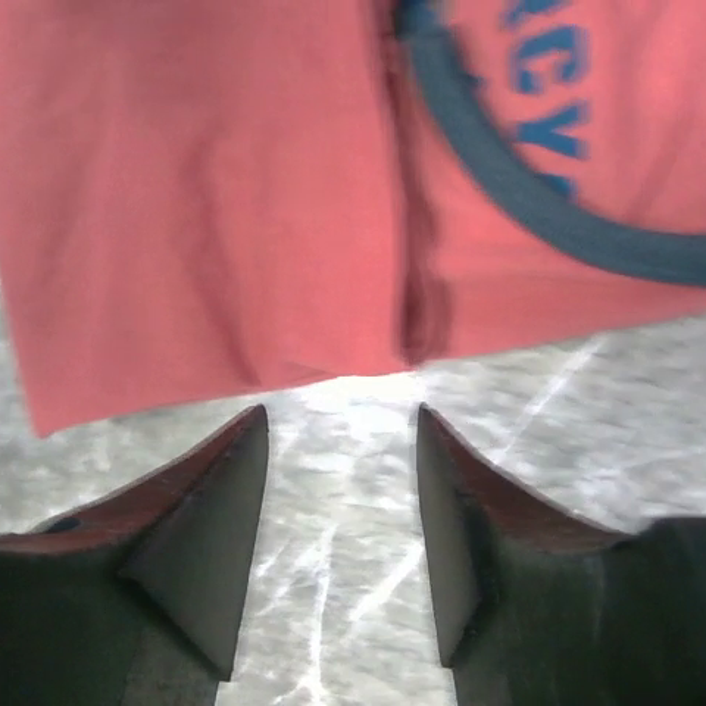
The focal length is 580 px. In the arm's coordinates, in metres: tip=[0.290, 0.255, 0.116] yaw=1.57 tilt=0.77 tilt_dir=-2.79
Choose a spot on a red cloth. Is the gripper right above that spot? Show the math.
Red cloth: pixel (233, 206)
Going straight down, the gripper lands at: (422, 358)
Gap right in the image ≈ -0.084 m
Gap up in the image ≈ 0.063 m
Image right, in the arm's axes = (cos(yaw), sin(yaw)) = (cos(1.57), sin(1.57)) = (0.001, 1.000)
Image up, in the arm's axes = (-sin(yaw), cos(yaw)) = (-1.000, 0.001)
Move = gap right · image right + gap up · image up = -0.084 · (0.001, 1.000) + 0.063 · (-1.000, 0.001) = (-0.063, -0.084) m
Goal = tip + move = (0.290, 0.255) + (-0.063, -0.084) = (0.227, 0.171) m
Length of the move = √((-0.063)² + (-0.084)²) = 0.105 m
Lined up (within 0.02 m)? 0.105 ≥ 0.02, so no
